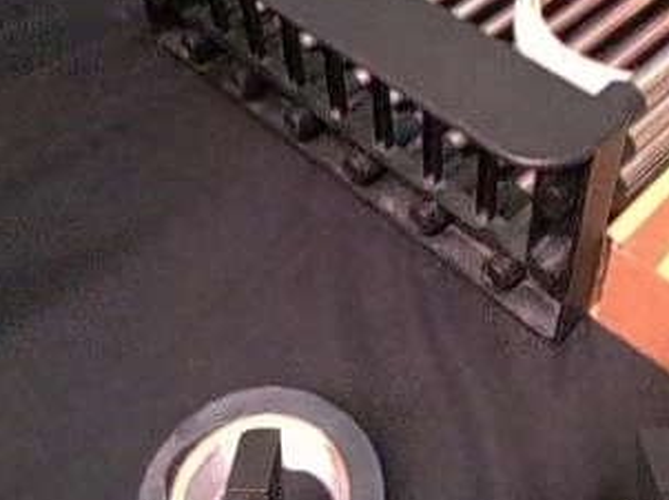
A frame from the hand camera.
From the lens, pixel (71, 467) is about 25.4 cm away.
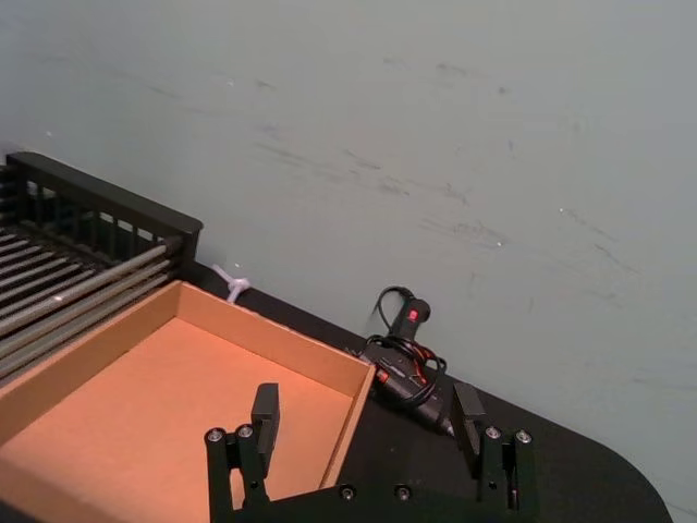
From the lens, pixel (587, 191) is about 37.5 cm away.
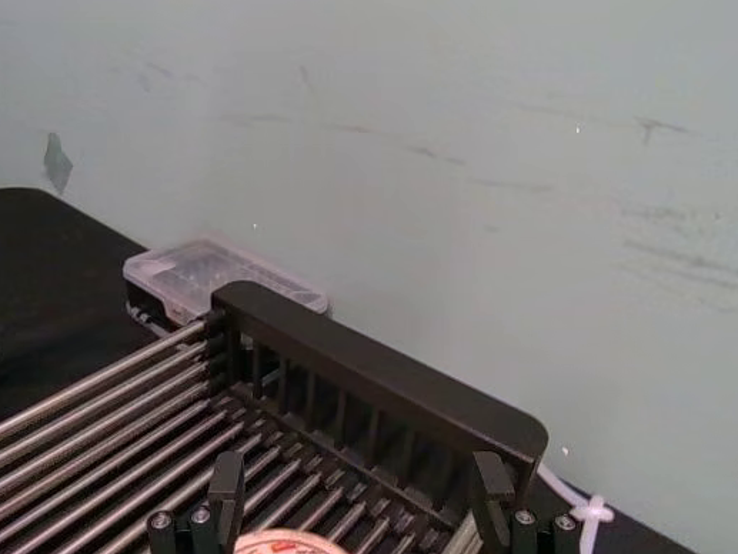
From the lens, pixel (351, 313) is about 44.4 cm away.
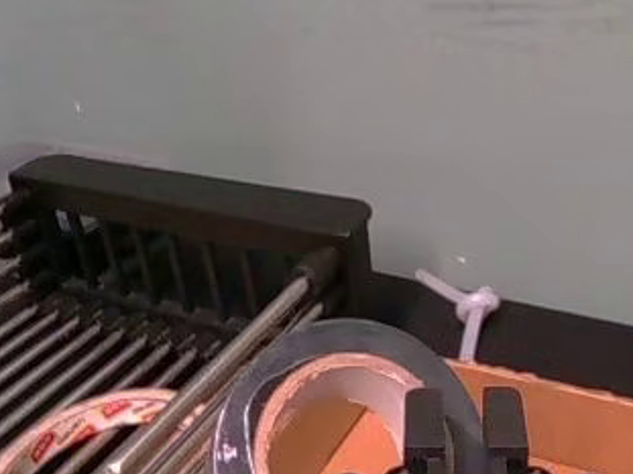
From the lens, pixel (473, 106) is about 40.0 cm away.
